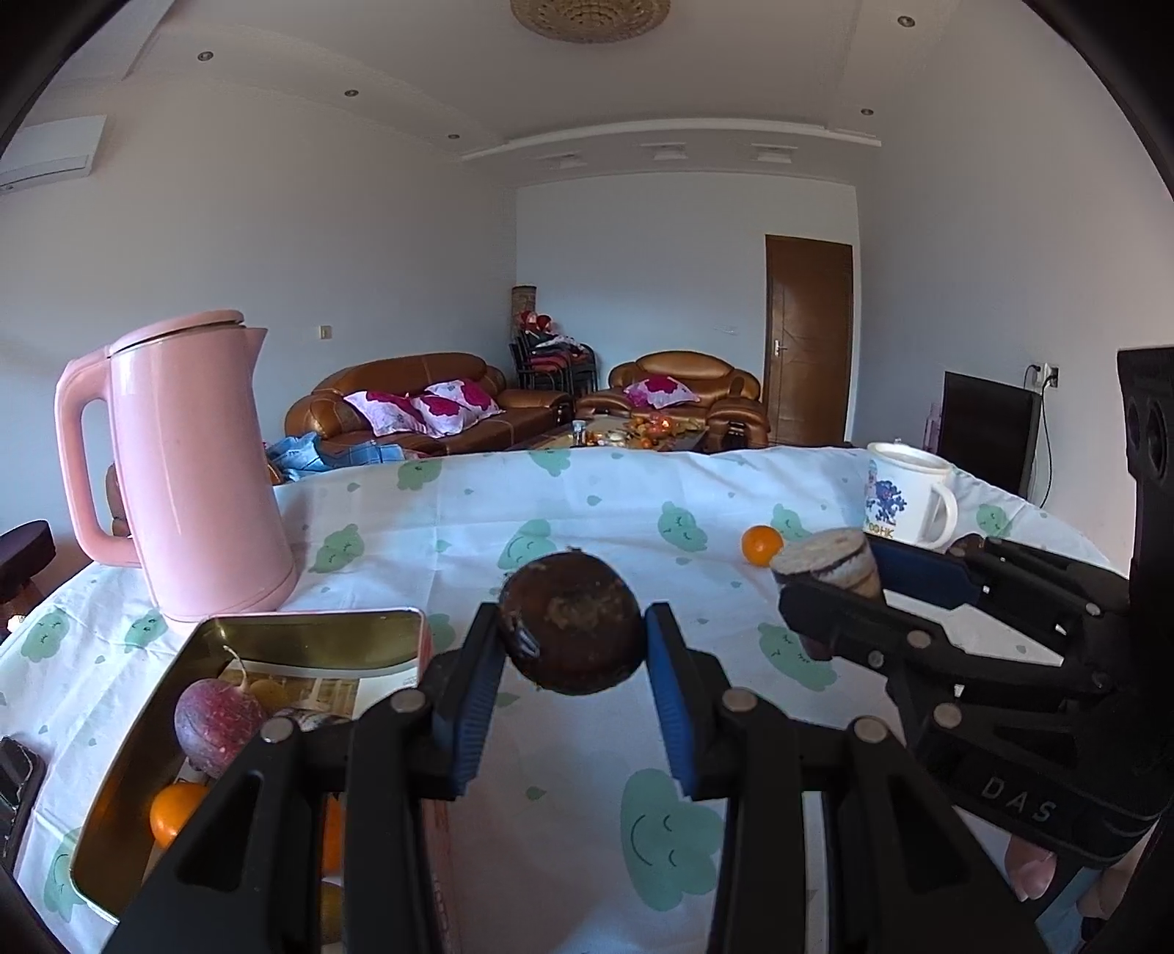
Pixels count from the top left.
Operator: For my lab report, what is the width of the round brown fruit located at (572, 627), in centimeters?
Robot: roughly 3.5 centimeters
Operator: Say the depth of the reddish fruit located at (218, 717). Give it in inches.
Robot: The reddish fruit located at (218, 717) sits about 5.2 inches away.
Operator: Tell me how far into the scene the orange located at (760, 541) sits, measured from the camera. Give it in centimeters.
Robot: 35.1 centimeters or so.
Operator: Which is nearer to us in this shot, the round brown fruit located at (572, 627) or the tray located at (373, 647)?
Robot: I'd say the round brown fruit.
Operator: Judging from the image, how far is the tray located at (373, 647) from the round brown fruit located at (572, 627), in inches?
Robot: 7.0 inches
